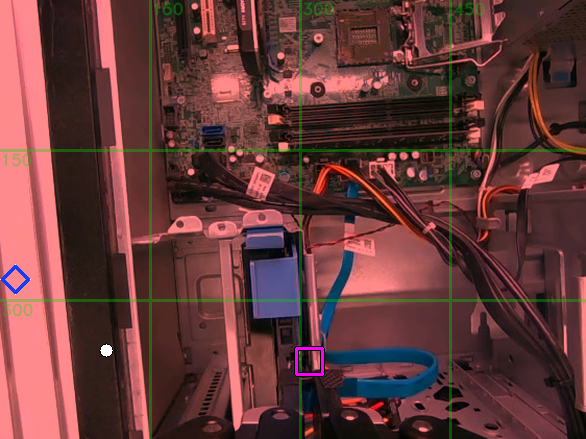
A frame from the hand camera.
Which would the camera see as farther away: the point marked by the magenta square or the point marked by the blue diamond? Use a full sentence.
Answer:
Ranking the point marked by the magenta square and the point marked by the blue diamond by depth, the farther comes out as the point marked by the blue diamond.
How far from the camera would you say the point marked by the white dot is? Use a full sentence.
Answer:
Along the camera's viewing axis, the point marked by the white dot is 16.5cm out.
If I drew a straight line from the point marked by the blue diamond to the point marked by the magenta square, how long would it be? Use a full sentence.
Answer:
The distance of the point marked by the blue diamond from the point marked by the magenta square is about 28.2cm.
